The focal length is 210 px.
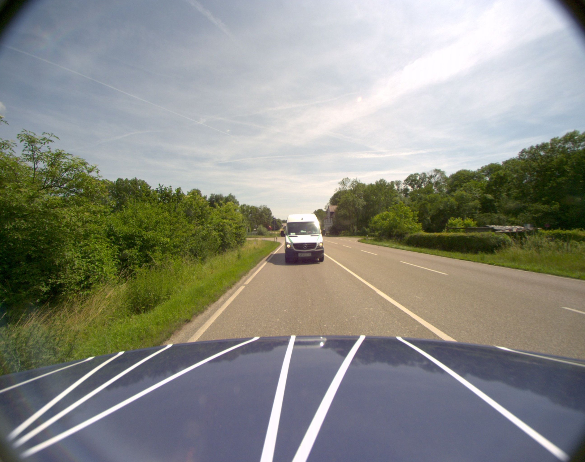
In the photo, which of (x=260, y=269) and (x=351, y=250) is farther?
(x=351, y=250)

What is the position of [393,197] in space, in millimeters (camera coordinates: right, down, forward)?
(25511, -9107, 52432)

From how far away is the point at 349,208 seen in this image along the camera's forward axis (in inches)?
2557

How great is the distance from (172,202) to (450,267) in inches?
554

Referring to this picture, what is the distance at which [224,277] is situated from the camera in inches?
281

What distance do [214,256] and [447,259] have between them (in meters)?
14.1

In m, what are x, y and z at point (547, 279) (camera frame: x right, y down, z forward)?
(8.61, 1.57, 6.98)

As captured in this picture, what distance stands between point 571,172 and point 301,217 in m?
53.5

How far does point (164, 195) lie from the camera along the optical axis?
10317mm

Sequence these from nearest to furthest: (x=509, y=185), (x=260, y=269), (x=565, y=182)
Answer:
1. (x=260, y=269)
2. (x=565, y=182)
3. (x=509, y=185)

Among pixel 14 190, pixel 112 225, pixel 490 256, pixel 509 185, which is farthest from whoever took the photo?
pixel 509 185

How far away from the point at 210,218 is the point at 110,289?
10.4m

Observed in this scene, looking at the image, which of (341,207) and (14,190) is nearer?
(14,190)

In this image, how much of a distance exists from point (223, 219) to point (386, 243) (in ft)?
61.5

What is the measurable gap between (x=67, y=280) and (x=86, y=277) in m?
0.45

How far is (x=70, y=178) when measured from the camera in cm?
421

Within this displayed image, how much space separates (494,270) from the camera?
8.73 m

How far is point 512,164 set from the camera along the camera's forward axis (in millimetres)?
44607

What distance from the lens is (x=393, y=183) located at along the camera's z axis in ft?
168

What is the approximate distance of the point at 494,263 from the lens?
990cm

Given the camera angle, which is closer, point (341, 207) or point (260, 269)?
point (260, 269)

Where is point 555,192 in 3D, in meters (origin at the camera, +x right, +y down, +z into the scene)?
(46.27, -7.14, 36.35)

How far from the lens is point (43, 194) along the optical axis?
4143mm
